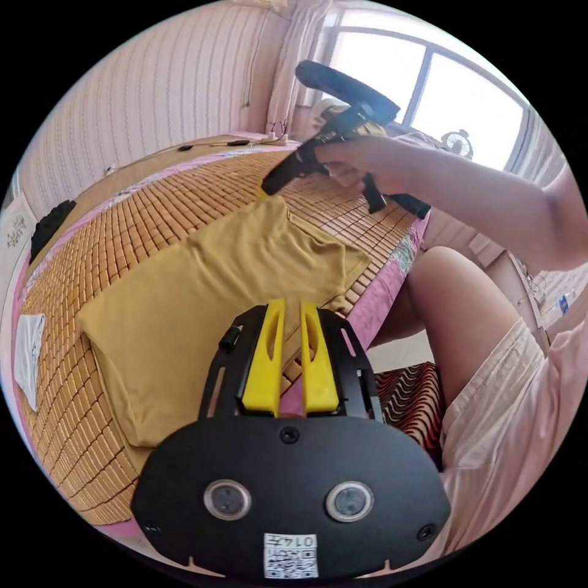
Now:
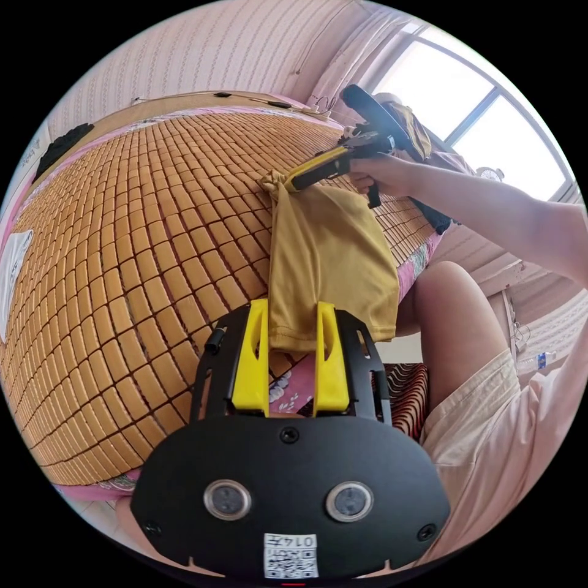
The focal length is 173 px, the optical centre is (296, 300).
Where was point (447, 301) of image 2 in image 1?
[441, 289]
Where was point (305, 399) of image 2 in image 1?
hidden
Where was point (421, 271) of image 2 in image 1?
[410, 264]
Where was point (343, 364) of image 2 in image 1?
moved
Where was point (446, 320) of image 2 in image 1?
[444, 309]
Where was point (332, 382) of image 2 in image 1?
moved
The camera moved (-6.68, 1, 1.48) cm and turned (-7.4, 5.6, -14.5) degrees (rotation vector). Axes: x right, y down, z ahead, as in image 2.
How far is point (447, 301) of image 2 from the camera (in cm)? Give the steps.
Same point in image 1: (441, 289)
Lens distortion: too large to triangulate
Depth ≈ 32.1 cm
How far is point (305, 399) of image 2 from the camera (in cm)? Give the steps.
Same point in image 1: hidden, so can't triangulate
Depth ≈ 20.4 cm
